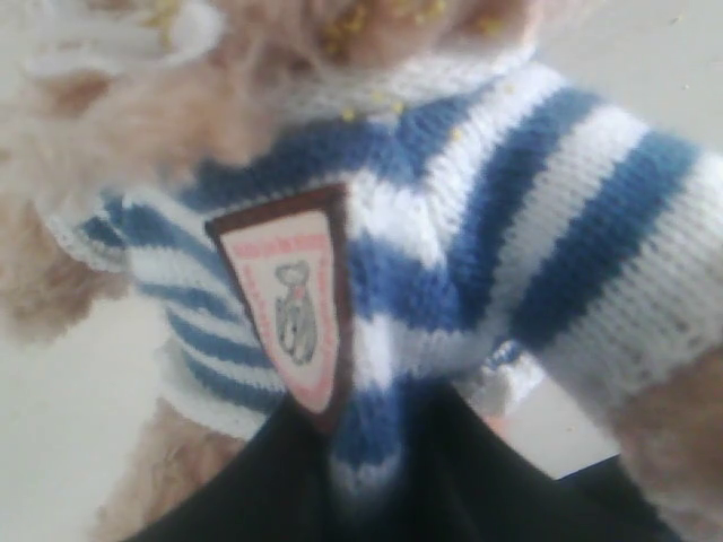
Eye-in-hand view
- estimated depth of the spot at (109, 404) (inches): 11.0
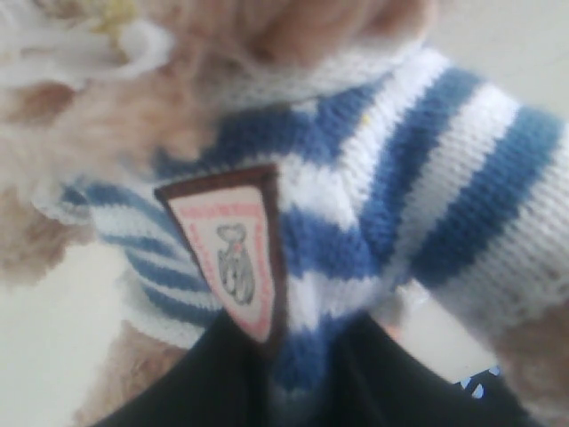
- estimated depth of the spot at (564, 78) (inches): 8.5
